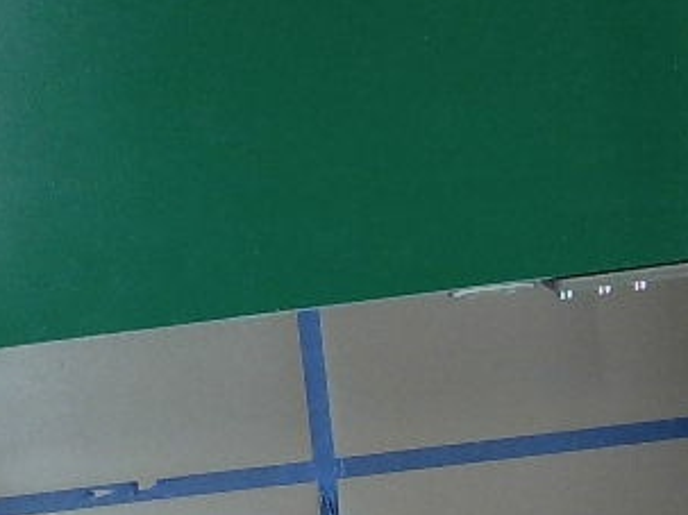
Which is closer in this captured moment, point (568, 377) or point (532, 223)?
point (532, 223)

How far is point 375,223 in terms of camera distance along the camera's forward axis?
0.402 metres

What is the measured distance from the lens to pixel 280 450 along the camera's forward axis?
485 millimetres

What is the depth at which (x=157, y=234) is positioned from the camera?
39.9cm

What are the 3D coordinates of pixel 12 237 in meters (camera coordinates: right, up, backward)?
(-0.126, 0.008, -0.396)

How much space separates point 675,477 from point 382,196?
21.0cm

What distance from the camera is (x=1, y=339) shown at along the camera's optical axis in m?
0.400

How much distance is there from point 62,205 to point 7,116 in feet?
0.126

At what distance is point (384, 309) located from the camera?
0.479 m

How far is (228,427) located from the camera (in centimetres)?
48.3

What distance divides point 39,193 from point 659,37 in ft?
0.780

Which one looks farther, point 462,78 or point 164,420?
point 164,420

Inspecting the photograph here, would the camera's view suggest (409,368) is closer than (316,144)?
No

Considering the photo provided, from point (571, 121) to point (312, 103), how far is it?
97mm

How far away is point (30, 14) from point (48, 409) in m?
0.183

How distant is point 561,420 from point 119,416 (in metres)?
0.204

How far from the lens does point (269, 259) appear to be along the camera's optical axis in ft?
1.316

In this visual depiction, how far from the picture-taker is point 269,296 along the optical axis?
1.319 feet

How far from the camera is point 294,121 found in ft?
1.304

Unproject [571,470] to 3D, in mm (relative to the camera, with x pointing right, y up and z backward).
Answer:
(105, -99, -493)

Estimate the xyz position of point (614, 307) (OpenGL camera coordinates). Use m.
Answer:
(0.122, -0.023, -0.485)
